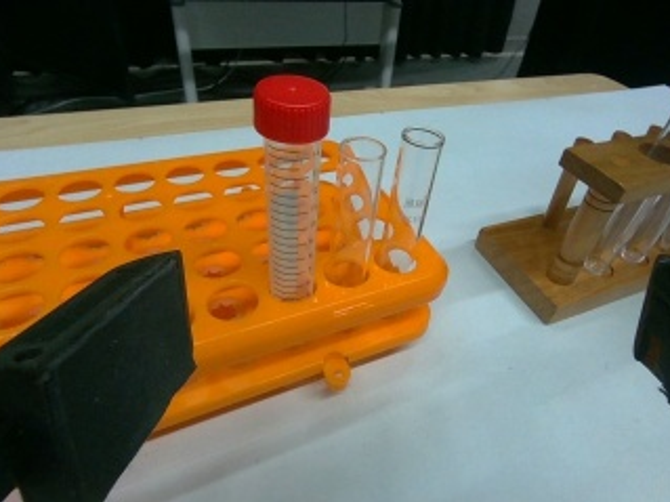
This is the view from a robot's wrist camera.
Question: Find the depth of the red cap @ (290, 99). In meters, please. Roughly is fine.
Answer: The red cap @ (290, 99) lies at roughly 0.12 meters from the camera.

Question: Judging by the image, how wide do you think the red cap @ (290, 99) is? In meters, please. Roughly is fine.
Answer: The red cap @ (290, 99) is approximately 0.02 meters in width.

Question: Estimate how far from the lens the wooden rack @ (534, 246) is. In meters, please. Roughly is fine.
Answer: The range from the camera to the wooden rack @ (534, 246) is 0.26 meters.

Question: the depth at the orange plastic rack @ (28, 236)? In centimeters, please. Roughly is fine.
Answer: The z-distance from the camera to the orange plastic rack @ (28, 236) is 18 centimeters.

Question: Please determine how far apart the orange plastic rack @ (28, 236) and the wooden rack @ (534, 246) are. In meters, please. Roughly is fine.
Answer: The actual distance between the orange plastic rack @ (28, 236) and the wooden rack @ (534, 246) is close to 0.24 meters.

